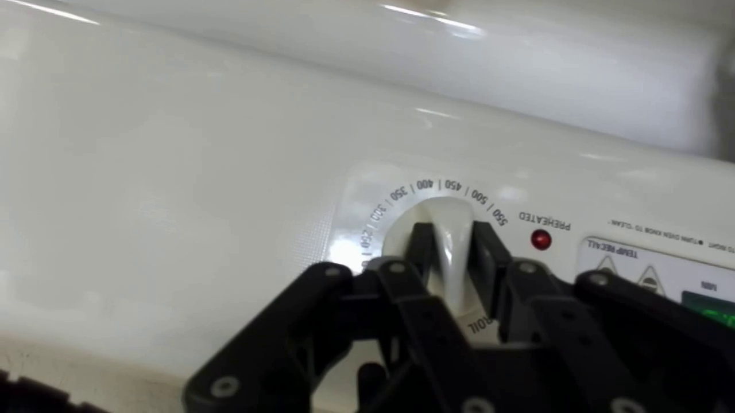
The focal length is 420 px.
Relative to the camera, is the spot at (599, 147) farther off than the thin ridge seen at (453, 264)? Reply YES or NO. YES.
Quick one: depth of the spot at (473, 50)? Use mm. 300 mm.
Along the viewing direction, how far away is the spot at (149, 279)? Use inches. 7.1 in.
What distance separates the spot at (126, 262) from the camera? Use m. 0.180 m.
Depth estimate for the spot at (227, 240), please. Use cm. 18.4 cm.
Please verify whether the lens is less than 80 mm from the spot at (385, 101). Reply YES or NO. NO.
